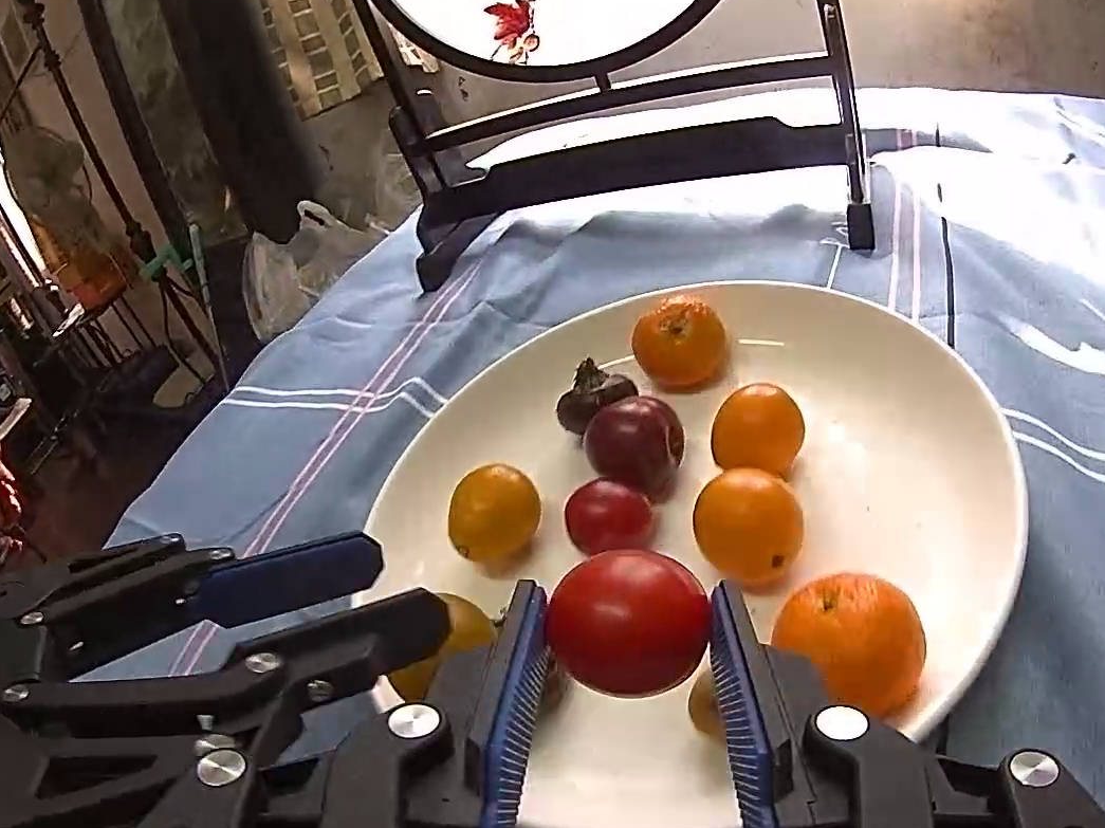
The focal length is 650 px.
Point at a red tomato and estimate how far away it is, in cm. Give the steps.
Location: (628, 621)
Edge pixels: (628, 550), (628, 697)
Apparent size = 697 − 550 = 147 px
Actual size ≈ 2.9 cm
Depth = focal length × actual size / apparent size = 650 × 2.9 / 147 = 12.8 cm
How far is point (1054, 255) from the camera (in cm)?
32.0
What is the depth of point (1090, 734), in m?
0.144
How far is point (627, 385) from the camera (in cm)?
28.7
